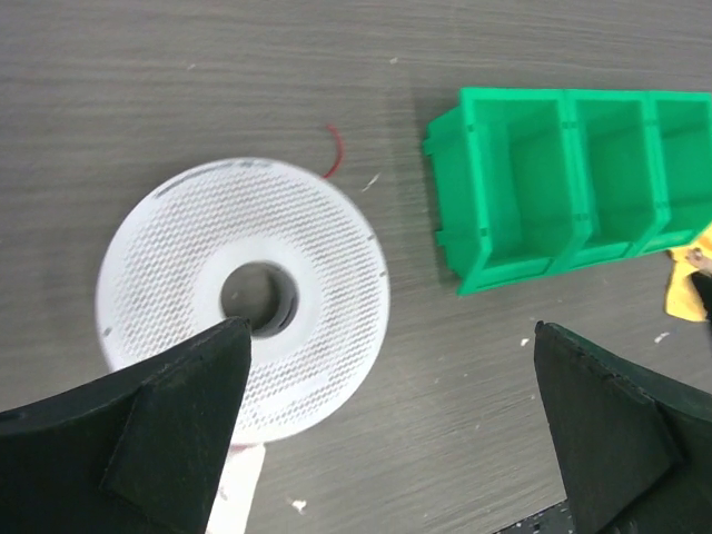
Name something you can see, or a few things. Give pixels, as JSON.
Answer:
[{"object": "strand", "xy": [338, 151]}]

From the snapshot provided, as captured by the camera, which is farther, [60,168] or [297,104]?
[297,104]

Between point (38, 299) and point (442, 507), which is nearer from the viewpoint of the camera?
point (38, 299)

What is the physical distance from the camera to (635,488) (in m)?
0.080

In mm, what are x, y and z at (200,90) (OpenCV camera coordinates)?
(-123, -141, 397)

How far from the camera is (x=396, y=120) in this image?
46.1 cm

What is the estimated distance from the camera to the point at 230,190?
33.9 centimetres

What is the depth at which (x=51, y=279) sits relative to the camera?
0.358 meters

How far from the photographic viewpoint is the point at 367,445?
44.1cm

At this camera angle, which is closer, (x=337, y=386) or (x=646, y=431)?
(x=646, y=431)

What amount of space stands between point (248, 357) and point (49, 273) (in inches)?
10.91

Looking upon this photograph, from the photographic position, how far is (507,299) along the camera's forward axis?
0.504 metres

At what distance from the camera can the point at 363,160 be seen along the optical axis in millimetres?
447

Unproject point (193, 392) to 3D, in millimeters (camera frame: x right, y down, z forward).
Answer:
(-36, 28, 110)

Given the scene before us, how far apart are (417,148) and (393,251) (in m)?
0.106

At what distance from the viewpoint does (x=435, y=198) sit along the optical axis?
47.4 centimetres

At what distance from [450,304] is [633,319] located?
276 mm

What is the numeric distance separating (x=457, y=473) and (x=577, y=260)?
0.253 meters
